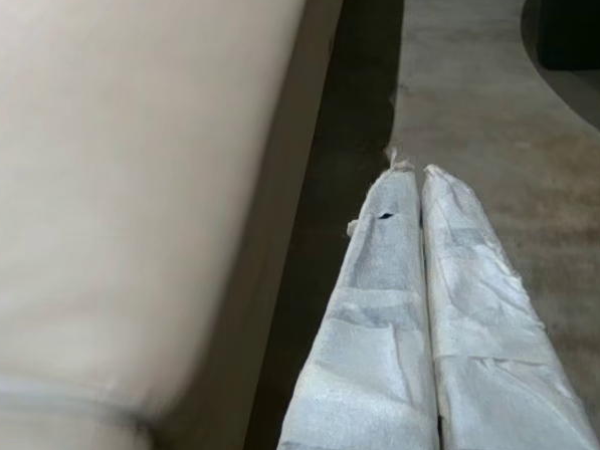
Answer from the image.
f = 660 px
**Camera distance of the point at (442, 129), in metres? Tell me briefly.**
Its depth is about 1.187 m.

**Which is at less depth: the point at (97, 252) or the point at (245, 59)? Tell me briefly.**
I'd say the point at (97, 252).

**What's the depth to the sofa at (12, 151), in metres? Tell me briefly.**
Around 0.490 m.

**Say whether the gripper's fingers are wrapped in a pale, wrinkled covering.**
Yes, both fingers are wrapped in a pale, wrinkled covering.

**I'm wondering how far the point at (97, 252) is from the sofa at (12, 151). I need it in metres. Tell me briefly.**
I'd say 0.127 m.

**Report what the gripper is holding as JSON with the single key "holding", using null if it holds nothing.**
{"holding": null}

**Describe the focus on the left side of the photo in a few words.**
Blurry and soft.

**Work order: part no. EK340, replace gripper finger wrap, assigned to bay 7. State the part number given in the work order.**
The part number is EK340.

